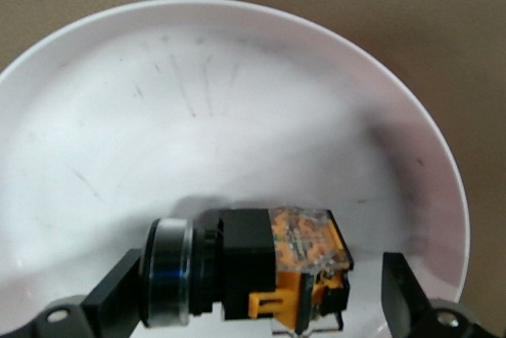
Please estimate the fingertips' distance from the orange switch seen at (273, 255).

around 4.0cm

